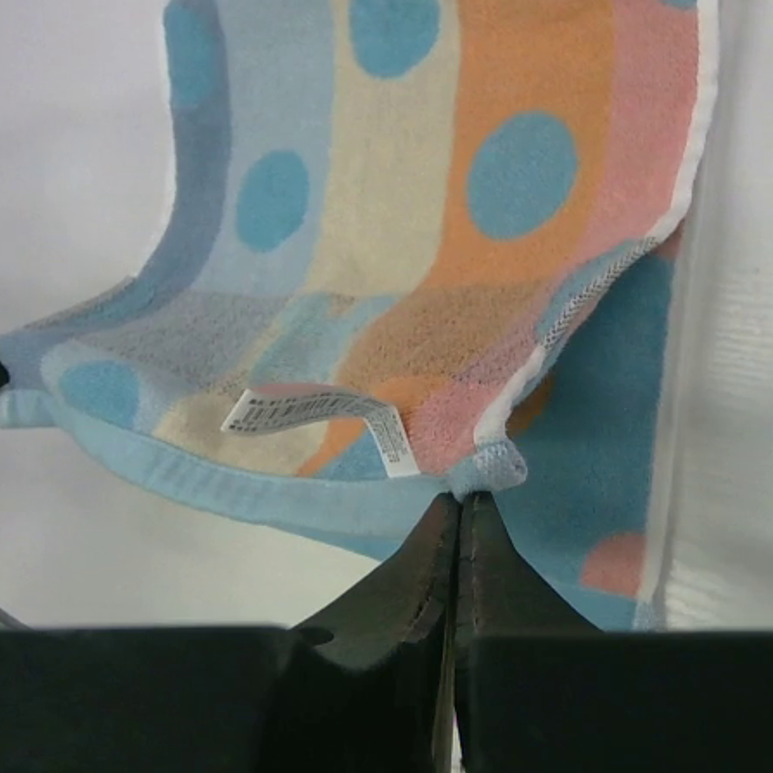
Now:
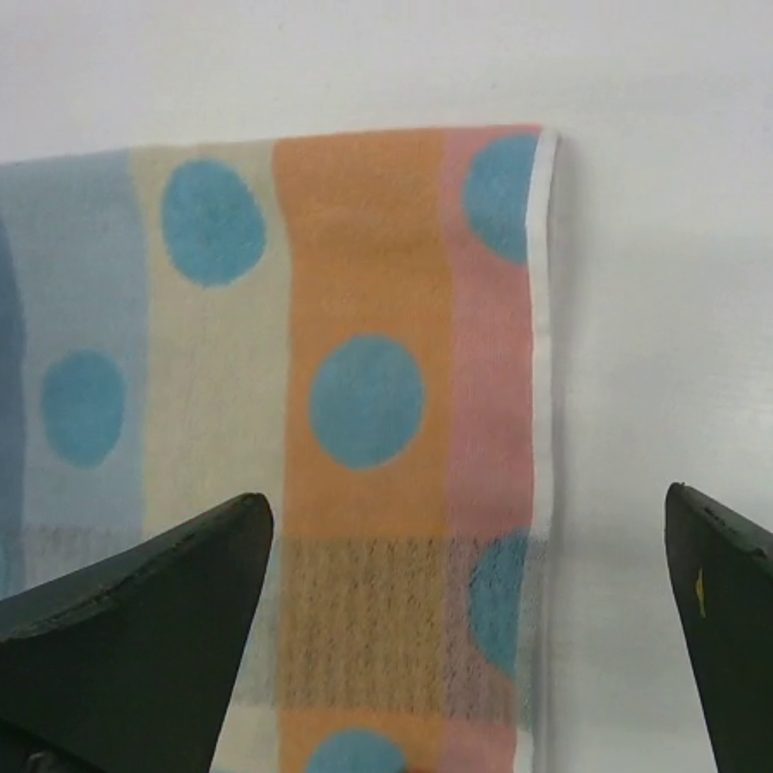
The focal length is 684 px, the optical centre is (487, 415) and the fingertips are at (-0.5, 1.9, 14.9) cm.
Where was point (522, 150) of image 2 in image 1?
out of view
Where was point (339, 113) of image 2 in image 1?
out of view
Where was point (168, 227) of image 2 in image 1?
[355, 25]
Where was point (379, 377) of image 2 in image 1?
[535, 153]
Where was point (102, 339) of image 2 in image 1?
[294, 137]
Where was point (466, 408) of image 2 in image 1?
[616, 172]
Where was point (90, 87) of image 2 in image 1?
out of view
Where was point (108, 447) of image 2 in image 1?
[288, 232]
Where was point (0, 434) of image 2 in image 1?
[200, 225]
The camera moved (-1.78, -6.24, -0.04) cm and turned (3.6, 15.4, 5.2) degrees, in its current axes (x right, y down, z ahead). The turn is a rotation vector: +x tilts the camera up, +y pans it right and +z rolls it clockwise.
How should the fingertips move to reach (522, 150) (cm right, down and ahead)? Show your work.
In image 1: out of view, so can't triangulate
Depth by eye ~ 22.7 cm
Right of the camera = (x - centre x) * depth / focal length = (522 - 487) * 22.7 / 684 = 1.2 cm
Down from the camera = (y - centre y) * depth / focal length = (150 - 415) * 22.7 / 684 = -8.8 cm
From the fingertips = (right, down, depth) - fingertips = (1.2, -8.8, 22.7) - (-0.5, 1.9, 14.9) = (1.7, -10.7, 7.8) cm
Would the fingertips close on that exact spot? no
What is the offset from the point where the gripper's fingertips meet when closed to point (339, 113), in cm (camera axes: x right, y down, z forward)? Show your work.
In image 1: out of view, so can't triangulate
Depth by eye ~ 25.2 cm
Right of the camera = (x - centre x) * depth / focal length = (339 - 487) * 25.2 / 684 = -5.5 cm
Down from the camera = (y - centre y) * depth / focal length = (113 - 415) * 25.2 / 684 = -11.1 cm
From the fingertips = (right, down, depth) - fingertips = (-5.5, -11.1, 25.2) - (-0.5, 1.9, 14.9) = (-5.0, -13.0, 10.3) cm
Would the fingertips close on that exact spot? no
